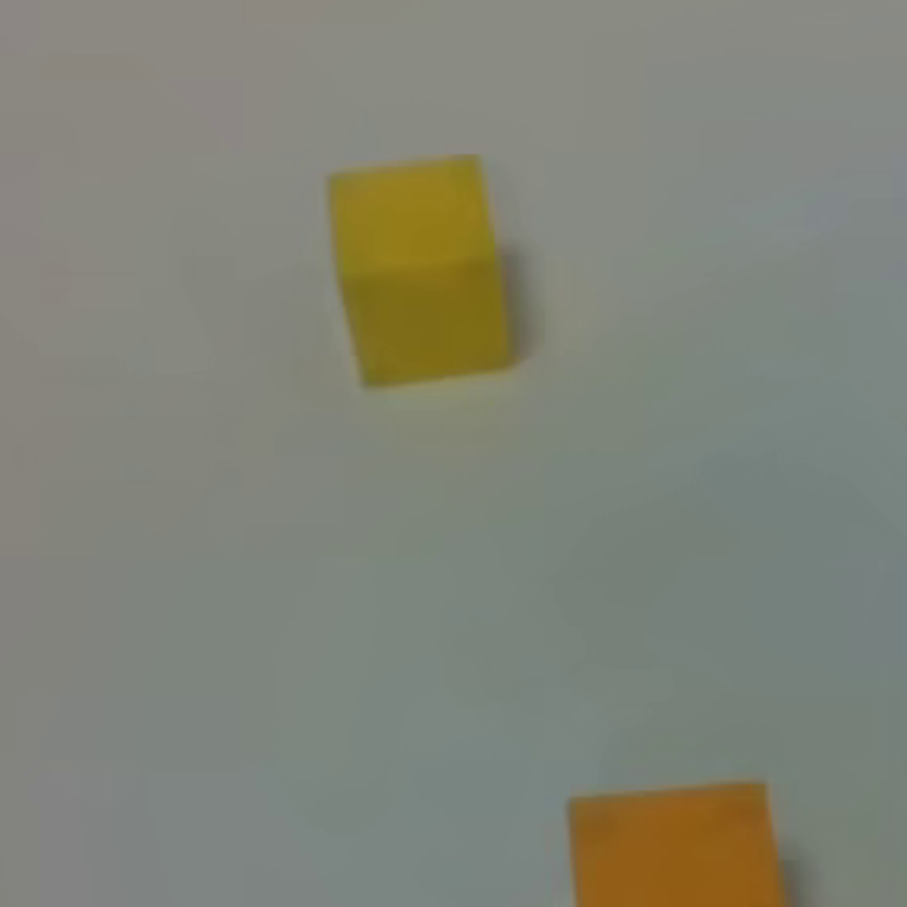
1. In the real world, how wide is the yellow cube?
approximately 4.0 cm
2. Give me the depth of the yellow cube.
approximately 46.9 cm
